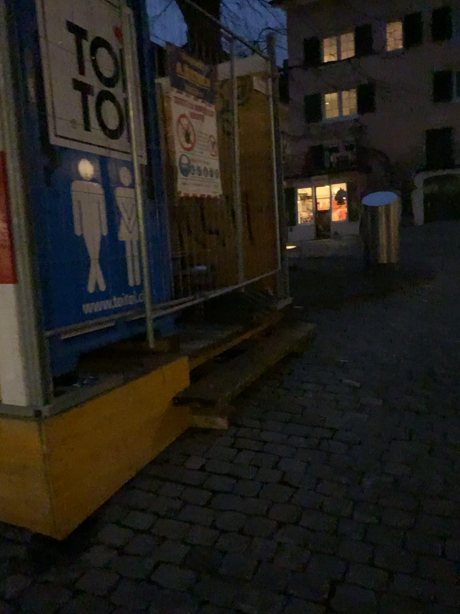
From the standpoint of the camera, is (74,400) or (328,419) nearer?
(74,400)

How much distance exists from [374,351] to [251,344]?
103 centimetres

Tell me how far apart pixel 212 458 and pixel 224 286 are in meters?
1.42

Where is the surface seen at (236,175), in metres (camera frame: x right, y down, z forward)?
(0.05, -1.00, 3.89)

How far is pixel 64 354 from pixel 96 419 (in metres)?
0.32

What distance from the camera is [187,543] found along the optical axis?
6.63 feet

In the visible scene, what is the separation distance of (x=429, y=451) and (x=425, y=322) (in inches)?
92.0

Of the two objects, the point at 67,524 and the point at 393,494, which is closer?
the point at 67,524

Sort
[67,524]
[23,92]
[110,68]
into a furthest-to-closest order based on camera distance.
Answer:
[110,68], [67,524], [23,92]

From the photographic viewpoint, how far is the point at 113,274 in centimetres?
264

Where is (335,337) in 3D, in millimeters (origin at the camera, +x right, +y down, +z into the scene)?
(922, 264, 4480)

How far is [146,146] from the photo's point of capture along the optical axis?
288cm

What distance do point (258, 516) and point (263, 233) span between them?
2817mm

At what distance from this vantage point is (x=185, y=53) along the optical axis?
3.10 meters

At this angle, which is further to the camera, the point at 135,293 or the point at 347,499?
the point at 135,293

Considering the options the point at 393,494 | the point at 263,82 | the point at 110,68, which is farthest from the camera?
the point at 263,82

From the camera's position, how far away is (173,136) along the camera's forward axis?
301 centimetres

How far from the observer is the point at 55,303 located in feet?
7.33

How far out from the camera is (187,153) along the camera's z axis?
3153 millimetres

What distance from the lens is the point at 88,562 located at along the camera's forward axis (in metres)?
1.95

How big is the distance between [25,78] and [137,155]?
0.88 m

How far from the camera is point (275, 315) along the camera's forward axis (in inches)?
172

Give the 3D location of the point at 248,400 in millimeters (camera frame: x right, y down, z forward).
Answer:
(115, 579, 3191)
